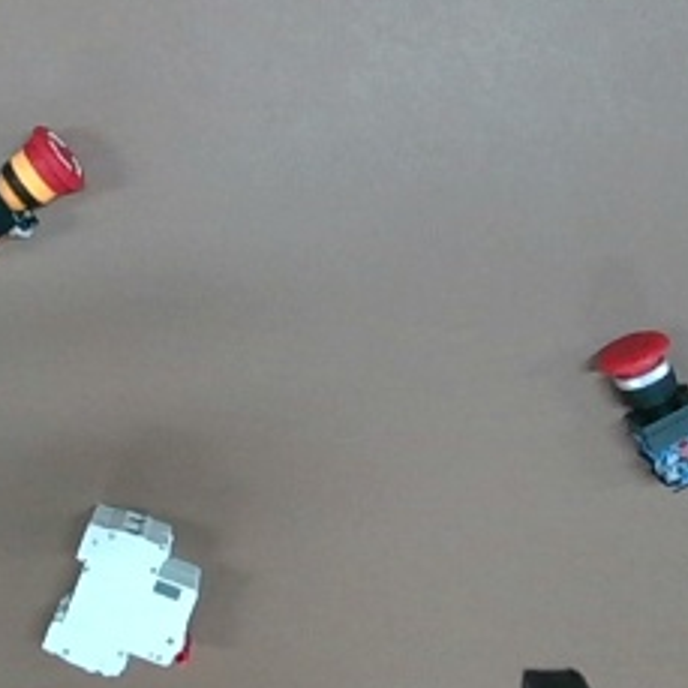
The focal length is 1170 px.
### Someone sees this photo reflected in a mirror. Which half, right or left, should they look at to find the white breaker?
right

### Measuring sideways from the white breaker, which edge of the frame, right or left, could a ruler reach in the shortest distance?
left

